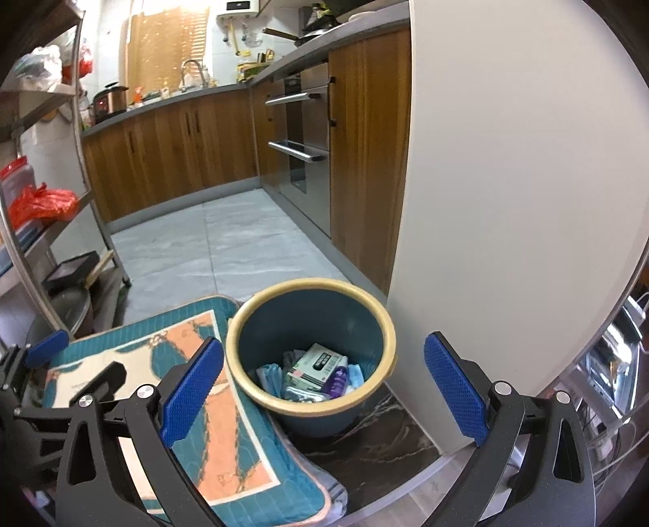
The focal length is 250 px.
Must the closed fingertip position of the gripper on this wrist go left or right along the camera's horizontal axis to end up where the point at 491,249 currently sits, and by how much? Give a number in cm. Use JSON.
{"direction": "right", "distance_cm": 18.4}

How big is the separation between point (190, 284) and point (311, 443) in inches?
28.76

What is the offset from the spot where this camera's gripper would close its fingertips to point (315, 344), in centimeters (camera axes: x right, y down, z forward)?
(-2.3, 13.4, 41.3)

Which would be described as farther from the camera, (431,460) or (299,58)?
(299,58)

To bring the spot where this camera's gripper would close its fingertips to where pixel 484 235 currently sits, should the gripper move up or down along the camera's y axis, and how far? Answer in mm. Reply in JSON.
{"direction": "up", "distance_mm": 73}

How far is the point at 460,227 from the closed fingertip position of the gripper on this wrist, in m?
0.23

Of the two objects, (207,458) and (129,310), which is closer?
(207,458)

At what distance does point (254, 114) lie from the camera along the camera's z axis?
1373 mm

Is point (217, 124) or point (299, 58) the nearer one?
point (299, 58)

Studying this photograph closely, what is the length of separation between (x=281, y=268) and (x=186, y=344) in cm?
59.1

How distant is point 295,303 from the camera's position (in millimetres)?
474

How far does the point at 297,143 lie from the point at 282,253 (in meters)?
0.45

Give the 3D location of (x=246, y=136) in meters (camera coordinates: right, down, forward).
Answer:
(-0.530, -0.893, 1.460)

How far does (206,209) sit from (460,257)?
1.57 metres

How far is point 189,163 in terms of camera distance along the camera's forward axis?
137.4 cm

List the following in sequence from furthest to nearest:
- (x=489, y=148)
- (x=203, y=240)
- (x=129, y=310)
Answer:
(x=203, y=240), (x=129, y=310), (x=489, y=148)

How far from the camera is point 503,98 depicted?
0.15m

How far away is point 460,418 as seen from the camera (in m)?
0.07

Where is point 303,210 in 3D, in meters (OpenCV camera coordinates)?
(-0.092, -0.248, 1.054)

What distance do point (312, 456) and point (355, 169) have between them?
2.251 feet

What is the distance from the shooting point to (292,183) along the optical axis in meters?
1.07

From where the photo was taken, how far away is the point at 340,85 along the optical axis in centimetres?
52.6

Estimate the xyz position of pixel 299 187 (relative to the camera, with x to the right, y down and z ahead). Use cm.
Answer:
(-11.0, -34.4, 102.2)

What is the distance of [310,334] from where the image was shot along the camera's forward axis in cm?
52.8

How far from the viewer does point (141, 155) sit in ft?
3.81

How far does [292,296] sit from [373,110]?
0.43 m

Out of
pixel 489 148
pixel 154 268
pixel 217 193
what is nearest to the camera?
pixel 489 148
